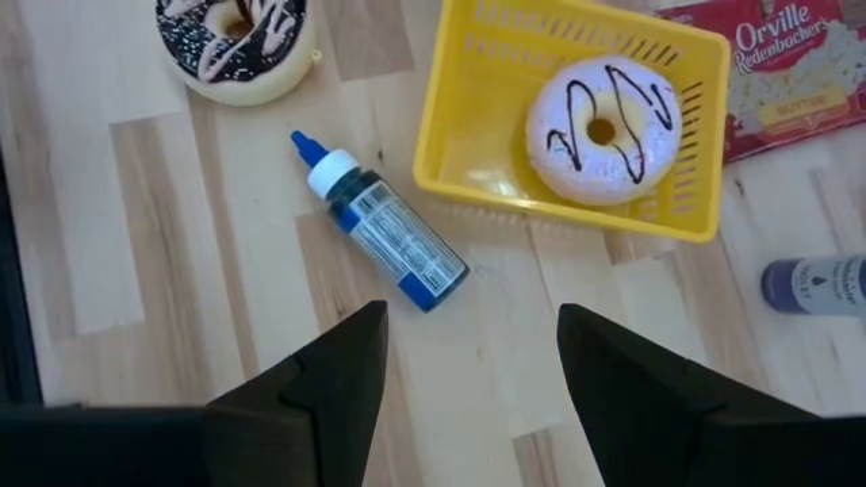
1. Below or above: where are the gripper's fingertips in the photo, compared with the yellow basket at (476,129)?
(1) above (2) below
2
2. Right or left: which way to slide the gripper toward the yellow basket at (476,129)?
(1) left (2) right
2
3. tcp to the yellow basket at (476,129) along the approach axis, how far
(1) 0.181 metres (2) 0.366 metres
1
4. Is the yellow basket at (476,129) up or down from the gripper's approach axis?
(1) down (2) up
2
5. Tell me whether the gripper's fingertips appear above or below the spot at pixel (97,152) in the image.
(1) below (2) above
1
